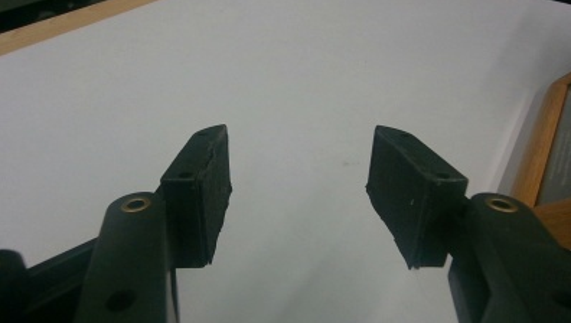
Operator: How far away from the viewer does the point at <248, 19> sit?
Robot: 33.9cm
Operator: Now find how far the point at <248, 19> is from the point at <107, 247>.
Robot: 32.6cm
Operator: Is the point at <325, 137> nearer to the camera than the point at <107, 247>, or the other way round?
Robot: The point at <107, 247>
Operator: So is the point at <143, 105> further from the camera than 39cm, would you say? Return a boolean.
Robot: False
